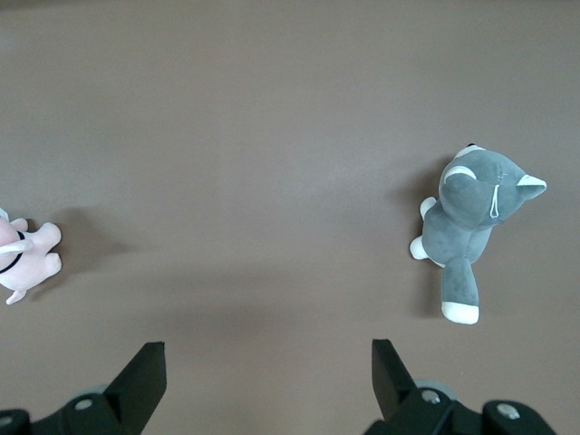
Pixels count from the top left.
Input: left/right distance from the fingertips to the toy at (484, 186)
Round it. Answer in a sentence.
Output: Taken left-right from the claw, the toy at (484, 186) is located 28 centimetres to the right.
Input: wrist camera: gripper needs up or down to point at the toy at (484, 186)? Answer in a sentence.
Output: As shown by the wrist cam, the gripper reaches the toy at (484, 186) in aim by moving up.
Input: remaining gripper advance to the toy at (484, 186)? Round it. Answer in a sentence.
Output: The forward offset of the toy at (484, 186) from the gripper's fingertips along the approach axis is 32 centimetres.
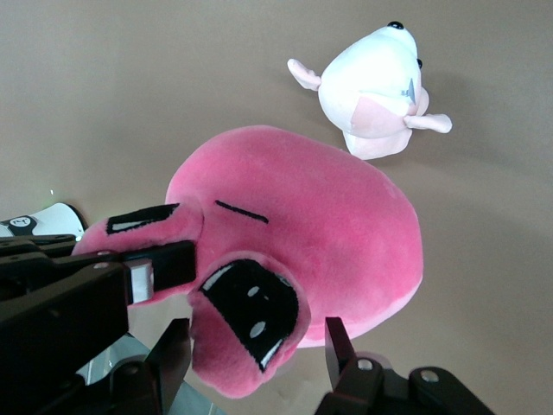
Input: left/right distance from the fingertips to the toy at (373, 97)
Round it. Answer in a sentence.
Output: Taken left-right from the claw, the toy at (373, 97) is located 10 centimetres to the right.
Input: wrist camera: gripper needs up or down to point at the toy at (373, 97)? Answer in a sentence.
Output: As shown by the wrist cam, the gripper reaches the toy at (373, 97) in aim by moving up.
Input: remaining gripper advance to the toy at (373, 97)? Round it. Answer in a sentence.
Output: The forward offset of the toy at (373, 97) from the gripper's fingertips along the approach axis is 17 centimetres.
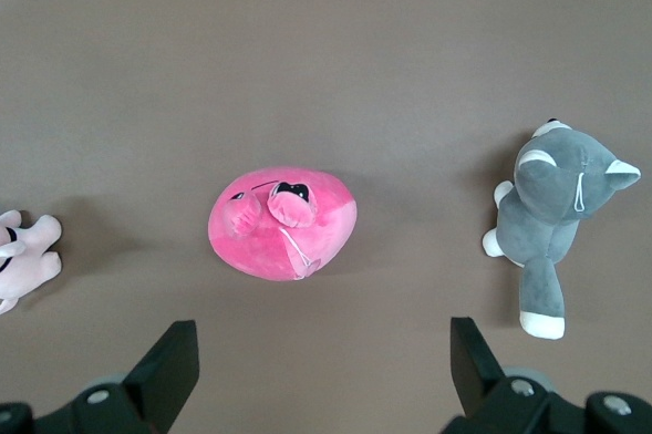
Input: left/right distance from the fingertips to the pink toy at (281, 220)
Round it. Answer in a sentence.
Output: Taken left-right from the claw, the pink toy at (281, 220) is located 6 centimetres to the left.
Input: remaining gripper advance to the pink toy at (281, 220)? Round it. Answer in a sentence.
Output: The forward offset of the pink toy at (281, 220) from the gripper's fingertips along the approach axis is 30 centimetres.
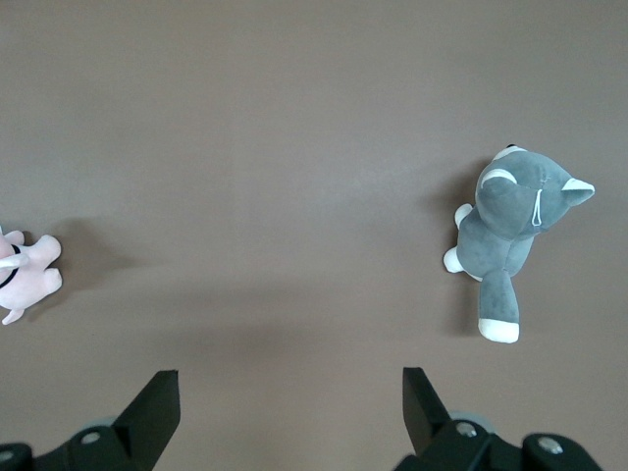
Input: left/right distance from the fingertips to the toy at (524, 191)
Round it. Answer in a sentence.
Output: Taken left-right from the claw, the toy at (524, 191) is located 27 centimetres to the right.
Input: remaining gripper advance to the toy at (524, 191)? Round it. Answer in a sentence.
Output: The forward offset of the toy at (524, 191) from the gripper's fingertips along the approach axis is 31 centimetres.
